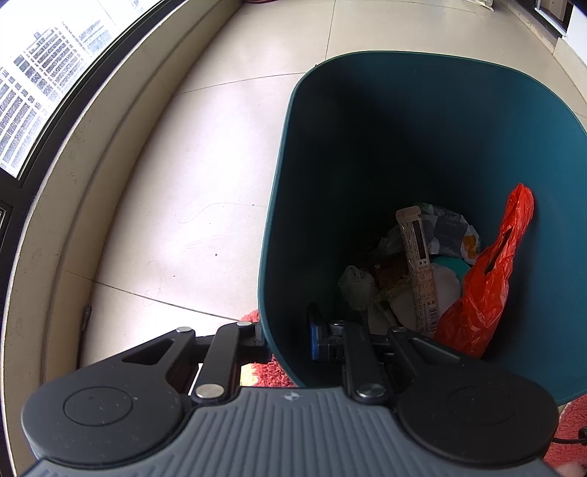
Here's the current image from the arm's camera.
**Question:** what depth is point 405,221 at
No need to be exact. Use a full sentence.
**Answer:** Relative to the camera, point 405,221 sits at a depth of 31 cm.

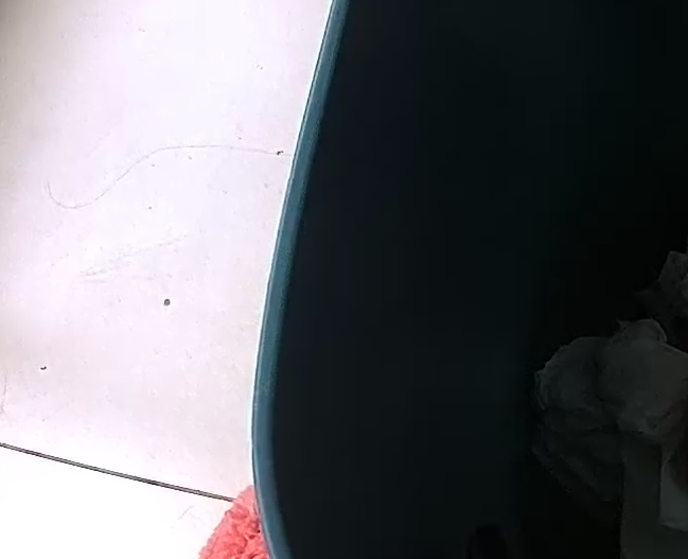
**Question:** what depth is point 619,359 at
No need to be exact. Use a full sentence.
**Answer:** Relative to the camera, point 619,359 sits at a depth of 31 cm.

